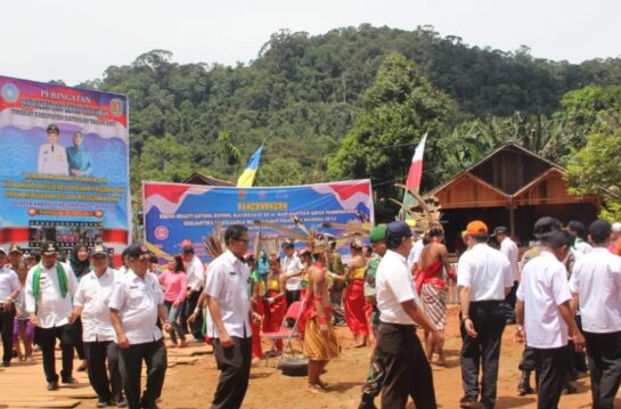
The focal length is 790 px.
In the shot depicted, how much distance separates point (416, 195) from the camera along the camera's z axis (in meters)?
17.7

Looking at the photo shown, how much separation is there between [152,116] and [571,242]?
7087cm

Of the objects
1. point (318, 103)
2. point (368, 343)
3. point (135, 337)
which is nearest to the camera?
point (135, 337)

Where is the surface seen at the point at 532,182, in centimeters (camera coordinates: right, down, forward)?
(880, -86, 3108)

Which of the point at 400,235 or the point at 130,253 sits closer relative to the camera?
the point at 400,235

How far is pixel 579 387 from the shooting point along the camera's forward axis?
8.16 meters

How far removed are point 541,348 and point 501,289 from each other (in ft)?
3.06

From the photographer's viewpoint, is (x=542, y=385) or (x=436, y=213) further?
(x=436, y=213)

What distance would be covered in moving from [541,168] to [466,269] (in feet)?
87.6

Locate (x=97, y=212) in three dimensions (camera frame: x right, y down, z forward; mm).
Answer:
(-4043, 155, 15180)

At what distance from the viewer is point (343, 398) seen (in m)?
8.60

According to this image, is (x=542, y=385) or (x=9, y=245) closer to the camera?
(x=542, y=385)

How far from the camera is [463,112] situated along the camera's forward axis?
6389 cm

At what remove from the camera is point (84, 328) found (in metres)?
8.58

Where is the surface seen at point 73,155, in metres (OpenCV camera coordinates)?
(-4.45, -0.92, 15.07)

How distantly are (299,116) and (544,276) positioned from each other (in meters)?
65.2

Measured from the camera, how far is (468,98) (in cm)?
6735

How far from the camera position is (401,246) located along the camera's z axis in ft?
21.1

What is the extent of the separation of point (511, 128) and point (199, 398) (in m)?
33.0

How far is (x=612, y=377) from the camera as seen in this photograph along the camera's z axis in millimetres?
6678

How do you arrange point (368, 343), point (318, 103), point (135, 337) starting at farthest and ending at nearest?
point (318, 103), point (368, 343), point (135, 337)

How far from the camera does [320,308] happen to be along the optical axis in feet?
28.8

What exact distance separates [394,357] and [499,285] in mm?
1502
